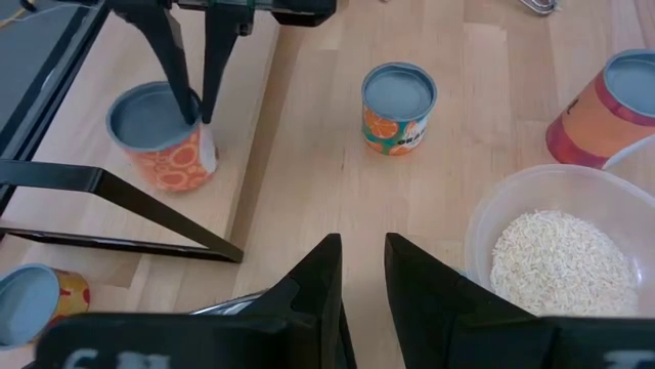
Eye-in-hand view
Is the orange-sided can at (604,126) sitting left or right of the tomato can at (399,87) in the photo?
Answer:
right
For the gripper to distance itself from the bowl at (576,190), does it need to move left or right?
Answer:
left
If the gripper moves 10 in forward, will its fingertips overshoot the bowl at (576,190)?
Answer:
yes
